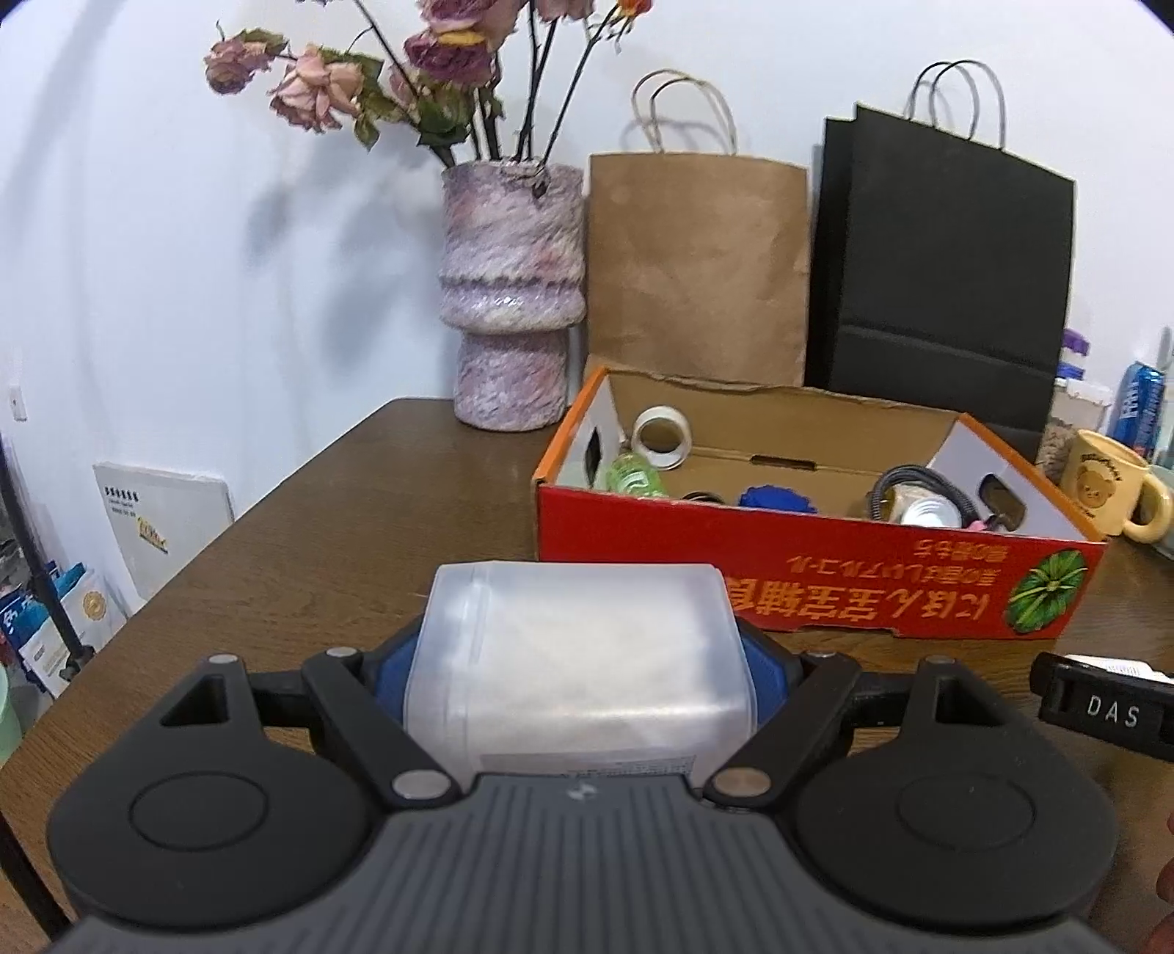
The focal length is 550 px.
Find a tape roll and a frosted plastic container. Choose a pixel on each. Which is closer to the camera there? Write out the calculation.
Tape roll: at (662, 425), depth: about 43.9 cm
Frosted plastic container: at (540, 667), depth: about 10.1 cm
Comparison: 10.1 < 43.9
Answer: frosted plastic container
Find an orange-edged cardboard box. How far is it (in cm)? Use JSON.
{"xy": [837, 568], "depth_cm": 23.2}
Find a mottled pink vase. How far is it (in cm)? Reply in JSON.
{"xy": [511, 269], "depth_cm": 41.6}
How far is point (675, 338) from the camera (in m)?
0.479
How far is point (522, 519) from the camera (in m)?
0.358
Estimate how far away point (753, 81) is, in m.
0.415
